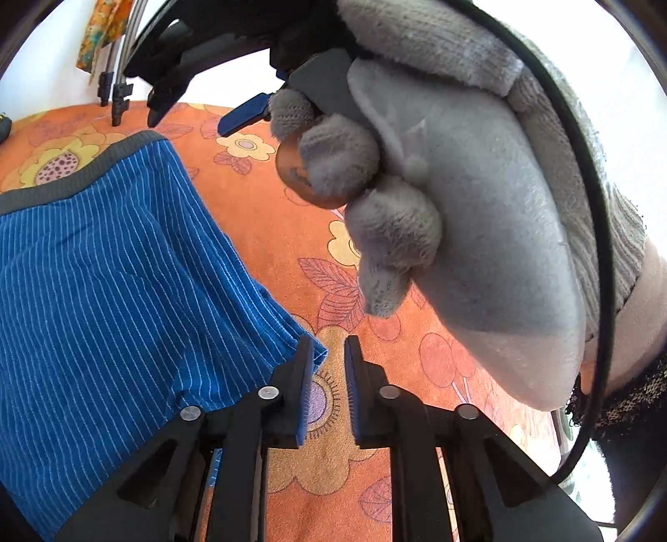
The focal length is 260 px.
measured depth of point (116, 210) (centimeters)	11.1
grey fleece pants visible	false
point (483, 395) to point (473, 455) dist (centimeters)	20.5
pixel of the blue striped pants	(124, 292)
